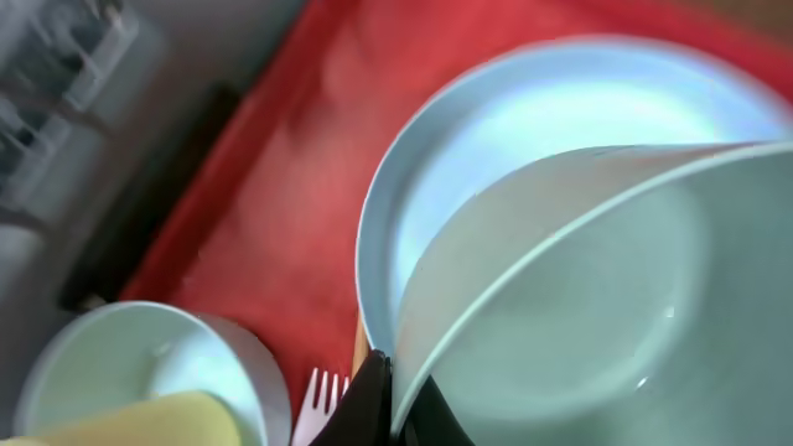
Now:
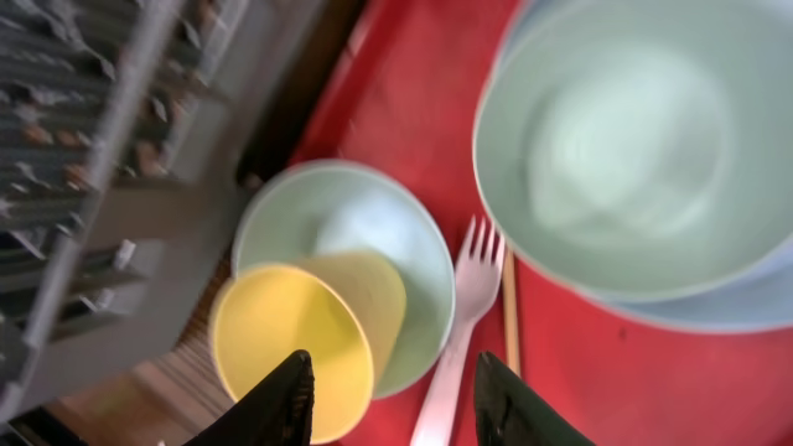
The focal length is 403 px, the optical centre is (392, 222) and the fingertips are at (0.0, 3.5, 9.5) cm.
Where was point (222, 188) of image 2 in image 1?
[36, 315]
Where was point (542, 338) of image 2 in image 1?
out of view
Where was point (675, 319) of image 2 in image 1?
out of view
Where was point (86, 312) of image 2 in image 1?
out of view
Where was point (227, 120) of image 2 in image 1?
[41, 247]
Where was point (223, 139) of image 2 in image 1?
[36, 265]
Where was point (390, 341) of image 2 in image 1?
out of view
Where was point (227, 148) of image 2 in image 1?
[42, 273]
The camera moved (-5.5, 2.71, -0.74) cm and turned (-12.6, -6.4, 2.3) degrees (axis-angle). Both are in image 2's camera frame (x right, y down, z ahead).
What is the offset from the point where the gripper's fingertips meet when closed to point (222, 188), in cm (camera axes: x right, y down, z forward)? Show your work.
Match in image 1: (36, 315)
Lens distortion: small
Without the rotation = (36, 315) rotated by (12.6, 6.4, -2.3) degrees = (119, 233)
Shift in x = 119 - 222 = -103 px
Pixels from centre = 119 - 392 = -273 px
Depth = (focal length * move right - pixels from centre * move ahead) / shift = (403 * (-5.5) - (-273) * (-0.74)) / (-103) = (-2216.5 - 202.02) / (-103) = -2418.52 / (-103) = 23.5 cm
Right of the camera = (x - centre x) * depth / focal length = (222 - 392) * 23.5 / 403 = -9.9 cm
Down from the camera = (y - centre y) * depth / focal length = (188 - 222) * 23.5 / 403 = -2.0 cm
From the fingertips = (right, down, depth) - fingertips = (-9.9, -2.0, 23.5) - (0.0, 3.5, 9.5) = (-9.9, -5.5, 14.0) cm
Between the fingers? no
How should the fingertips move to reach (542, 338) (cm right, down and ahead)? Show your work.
Match in image 1: out of view, so can't triangulate
Depth: about 21.4 cm
Right of the camera = (x - centre x) * depth / focal length = (542 - 392) * 21.4 / 403 = 8.0 cm
Down from the camera = (y - centre y) * depth / focal length = (338 - 222) * 21.4 / 403 = 6.2 cm
From the fingertips = (right, down, depth) - fingertips = (8.0, 6.2, 21.4) - (0.0, 3.5, 9.5) = (8.0, 2.7, 11.9) cm
Between the fingers? no
